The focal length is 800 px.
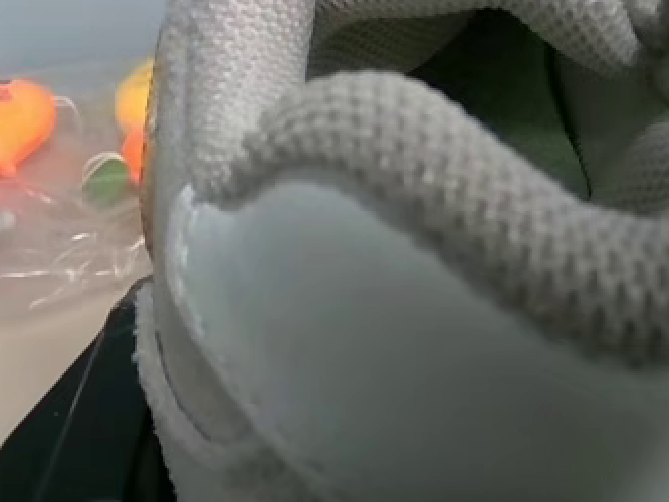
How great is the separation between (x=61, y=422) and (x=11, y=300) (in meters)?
0.34

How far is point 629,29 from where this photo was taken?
6.2cm

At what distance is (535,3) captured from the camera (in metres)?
0.06

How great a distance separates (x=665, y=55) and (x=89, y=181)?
43.4 cm

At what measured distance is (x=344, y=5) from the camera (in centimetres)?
6.6

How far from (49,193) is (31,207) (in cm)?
1.7

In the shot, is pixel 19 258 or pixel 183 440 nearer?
pixel 183 440

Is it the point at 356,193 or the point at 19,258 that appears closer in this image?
the point at 356,193

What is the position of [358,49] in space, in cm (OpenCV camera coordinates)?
(0.2, -1.8, 7.0)

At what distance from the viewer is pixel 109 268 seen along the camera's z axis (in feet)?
1.35

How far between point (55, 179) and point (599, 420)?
0.45m

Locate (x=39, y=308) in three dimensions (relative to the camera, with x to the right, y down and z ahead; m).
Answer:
(-0.146, 0.028, 0.390)

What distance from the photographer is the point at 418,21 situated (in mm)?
70

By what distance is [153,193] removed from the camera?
64 mm

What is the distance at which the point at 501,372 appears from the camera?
5.3cm

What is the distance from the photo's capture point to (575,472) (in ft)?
0.18

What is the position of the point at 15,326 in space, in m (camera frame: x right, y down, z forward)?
(-0.153, 0.036, 0.378)

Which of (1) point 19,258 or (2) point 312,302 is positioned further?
(1) point 19,258

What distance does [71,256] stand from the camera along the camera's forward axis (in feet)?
1.34
